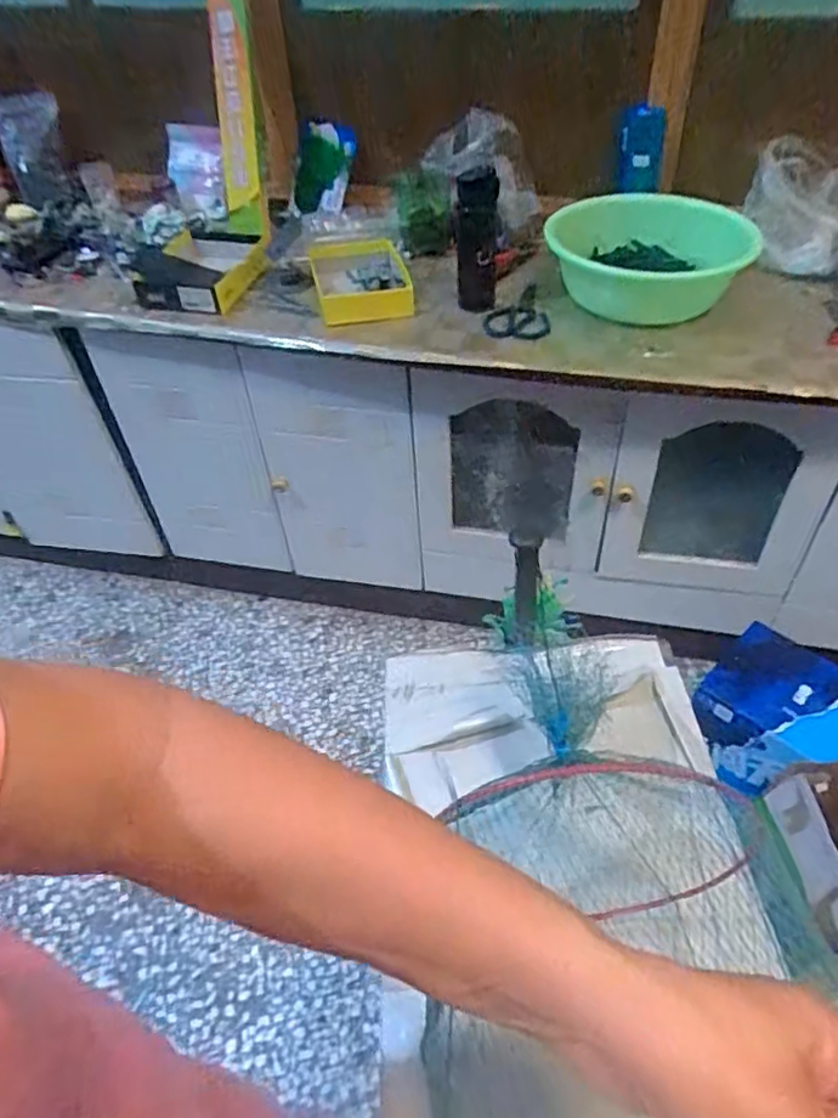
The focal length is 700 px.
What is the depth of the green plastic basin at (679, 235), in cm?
123.6
